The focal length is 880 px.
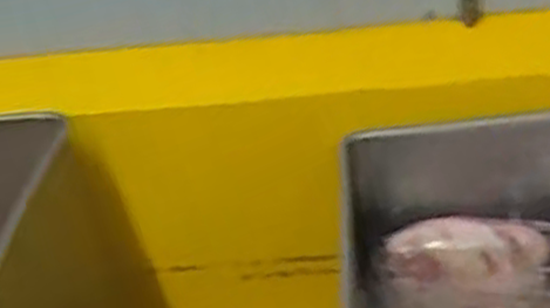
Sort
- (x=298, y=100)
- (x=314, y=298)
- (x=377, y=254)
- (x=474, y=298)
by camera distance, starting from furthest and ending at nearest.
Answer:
(x=314, y=298), (x=298, y=100), (x=377, y=254), (x=474, y=298)

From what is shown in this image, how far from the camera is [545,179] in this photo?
58.40 inches

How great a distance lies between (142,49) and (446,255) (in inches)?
28.30

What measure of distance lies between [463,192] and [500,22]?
1.068 ft

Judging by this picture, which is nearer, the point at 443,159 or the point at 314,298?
the point at 443,159

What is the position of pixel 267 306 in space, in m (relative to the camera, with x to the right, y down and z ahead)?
(-0.015, 0.325, 1.881)

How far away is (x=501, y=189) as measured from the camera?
1491 millimetres

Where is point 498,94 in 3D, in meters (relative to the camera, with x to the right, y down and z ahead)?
(0.407, -0.109, 1.581)

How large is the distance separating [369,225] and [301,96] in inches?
13.15

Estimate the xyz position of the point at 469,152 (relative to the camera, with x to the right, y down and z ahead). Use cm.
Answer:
(33.3, -0.2, 148.8)

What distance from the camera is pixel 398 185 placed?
57.85 inches

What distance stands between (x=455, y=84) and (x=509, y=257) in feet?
1.107

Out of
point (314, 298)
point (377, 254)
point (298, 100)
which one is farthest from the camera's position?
point (314, 298)

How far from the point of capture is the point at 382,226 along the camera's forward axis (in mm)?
1481

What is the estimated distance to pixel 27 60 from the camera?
72.23 inches

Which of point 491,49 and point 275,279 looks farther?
point 275,279

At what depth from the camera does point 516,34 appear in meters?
1.578

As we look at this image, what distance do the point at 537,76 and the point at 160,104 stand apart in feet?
2.287

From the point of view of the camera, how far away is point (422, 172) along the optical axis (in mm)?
1477

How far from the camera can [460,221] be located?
145.3 centimetres

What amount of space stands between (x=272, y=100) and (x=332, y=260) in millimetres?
393

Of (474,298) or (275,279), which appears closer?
(474,298)

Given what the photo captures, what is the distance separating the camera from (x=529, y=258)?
4.470ft
